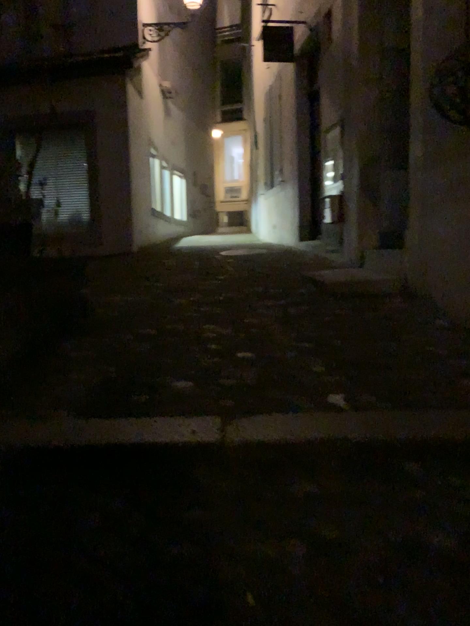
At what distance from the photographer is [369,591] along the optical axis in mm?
1427

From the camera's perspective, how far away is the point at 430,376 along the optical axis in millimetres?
2686

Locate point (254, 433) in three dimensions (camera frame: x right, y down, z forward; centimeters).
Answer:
(8, 51, 211)

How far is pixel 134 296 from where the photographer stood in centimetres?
426

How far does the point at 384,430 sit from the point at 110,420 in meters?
1.14

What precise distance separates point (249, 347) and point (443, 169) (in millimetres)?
1884

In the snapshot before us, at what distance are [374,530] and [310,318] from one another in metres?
2.14

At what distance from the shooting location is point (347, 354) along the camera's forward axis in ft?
9.83

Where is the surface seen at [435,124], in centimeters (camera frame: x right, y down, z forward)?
(143, -129, 369)

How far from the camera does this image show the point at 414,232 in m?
4.14

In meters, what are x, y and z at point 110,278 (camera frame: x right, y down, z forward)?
(-1.15, -0.26, 4.85)

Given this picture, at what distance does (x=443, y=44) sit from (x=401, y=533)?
11.0ft

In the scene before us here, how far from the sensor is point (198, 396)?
2.45 m

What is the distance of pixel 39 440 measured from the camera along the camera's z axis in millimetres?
2051

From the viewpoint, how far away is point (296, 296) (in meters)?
4.31

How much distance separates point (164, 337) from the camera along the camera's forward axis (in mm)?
3279

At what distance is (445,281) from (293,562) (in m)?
2.64
